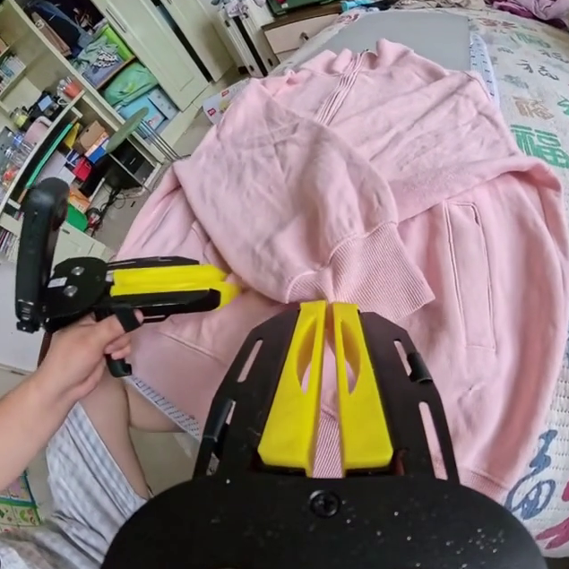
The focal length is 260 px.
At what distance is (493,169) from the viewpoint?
8.59 inches

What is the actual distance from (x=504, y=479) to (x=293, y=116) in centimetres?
58.9

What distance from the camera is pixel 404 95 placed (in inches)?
13.78

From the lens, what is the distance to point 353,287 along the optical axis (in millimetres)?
230

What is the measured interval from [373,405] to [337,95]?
1.767 feet

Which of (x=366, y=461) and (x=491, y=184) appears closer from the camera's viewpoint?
(x=366, y=461)

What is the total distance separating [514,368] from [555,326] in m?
0.058

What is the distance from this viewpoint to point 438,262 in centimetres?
20.7

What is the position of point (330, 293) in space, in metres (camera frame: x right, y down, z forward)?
(0.041, 0.008, 0.231)

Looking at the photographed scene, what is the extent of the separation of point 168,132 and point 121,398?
233.6 cm

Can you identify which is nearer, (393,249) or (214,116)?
(393,249)

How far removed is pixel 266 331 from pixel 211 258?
259 mm

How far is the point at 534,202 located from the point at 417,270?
0.198m

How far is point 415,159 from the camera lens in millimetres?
280

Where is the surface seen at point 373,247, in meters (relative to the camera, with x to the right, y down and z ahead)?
(0.082, -0.036, 0.229)

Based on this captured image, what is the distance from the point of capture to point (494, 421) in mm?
146

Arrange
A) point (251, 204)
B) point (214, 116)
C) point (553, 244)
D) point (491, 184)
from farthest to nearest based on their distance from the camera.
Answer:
point (214, 116) > point (251, 204) > point (491, 184) > point (553, 244)

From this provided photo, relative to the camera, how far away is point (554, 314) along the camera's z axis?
14.7cm

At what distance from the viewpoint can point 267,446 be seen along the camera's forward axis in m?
0.059

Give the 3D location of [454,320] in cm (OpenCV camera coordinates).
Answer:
(14.0, 2.7, 17.8)

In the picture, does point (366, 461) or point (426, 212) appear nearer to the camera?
point (366, 461)

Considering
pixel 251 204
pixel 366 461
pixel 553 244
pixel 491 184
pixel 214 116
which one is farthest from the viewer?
pixel 214 116

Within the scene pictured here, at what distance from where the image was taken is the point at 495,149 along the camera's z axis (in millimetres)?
242
